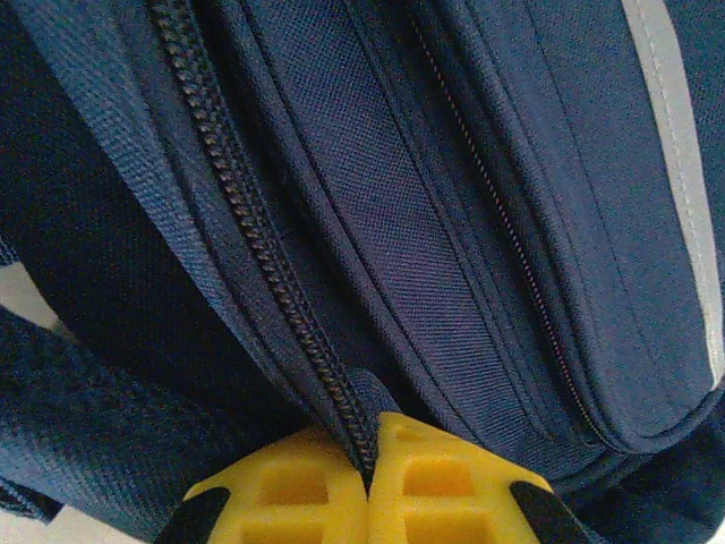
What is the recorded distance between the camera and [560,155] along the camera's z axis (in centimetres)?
9.8

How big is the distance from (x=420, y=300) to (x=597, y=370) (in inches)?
2.01

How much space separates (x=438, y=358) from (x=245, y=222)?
0.054m

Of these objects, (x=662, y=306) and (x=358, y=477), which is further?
(x=662, y=306)

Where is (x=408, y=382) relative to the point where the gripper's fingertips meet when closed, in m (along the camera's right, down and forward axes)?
(0.008, -0.011, 0.001)

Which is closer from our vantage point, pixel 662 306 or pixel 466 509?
pixel 466 509

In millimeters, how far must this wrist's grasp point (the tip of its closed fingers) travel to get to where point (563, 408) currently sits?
55

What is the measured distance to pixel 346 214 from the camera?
81 millimetres

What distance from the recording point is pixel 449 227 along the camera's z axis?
93 millimetres

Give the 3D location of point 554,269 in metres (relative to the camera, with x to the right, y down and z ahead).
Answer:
(0.043, 0.000, 0.099)

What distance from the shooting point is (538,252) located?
0.098 metres

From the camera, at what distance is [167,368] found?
79 mm

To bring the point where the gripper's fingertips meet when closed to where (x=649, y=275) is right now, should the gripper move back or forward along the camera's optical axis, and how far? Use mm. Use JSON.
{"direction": "forward", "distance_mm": 30}

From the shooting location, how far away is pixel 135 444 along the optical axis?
67 mm

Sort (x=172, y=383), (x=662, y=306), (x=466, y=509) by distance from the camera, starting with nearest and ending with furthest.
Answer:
1. (x=466, y=509)
2. (x=172, y=383)
3. (x=662, y=306)

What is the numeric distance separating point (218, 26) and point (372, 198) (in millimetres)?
37

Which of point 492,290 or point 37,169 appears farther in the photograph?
point 492,290

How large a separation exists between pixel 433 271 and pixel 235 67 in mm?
53

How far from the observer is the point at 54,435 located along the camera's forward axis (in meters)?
0.064

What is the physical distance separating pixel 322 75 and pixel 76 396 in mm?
65

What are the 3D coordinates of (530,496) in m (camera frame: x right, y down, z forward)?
(0.023, 0.031, 0.060)

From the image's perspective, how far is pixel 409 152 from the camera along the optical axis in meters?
0.086

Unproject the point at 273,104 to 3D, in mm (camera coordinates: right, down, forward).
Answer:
(-14, -27, 71)

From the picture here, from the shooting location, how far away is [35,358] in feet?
0.222

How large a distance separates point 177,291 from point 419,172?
5.1cm

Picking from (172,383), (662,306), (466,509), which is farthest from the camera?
(662,306)

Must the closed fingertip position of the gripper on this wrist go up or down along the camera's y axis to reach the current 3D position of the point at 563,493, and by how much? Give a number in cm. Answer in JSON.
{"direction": "down", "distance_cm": 2.8}
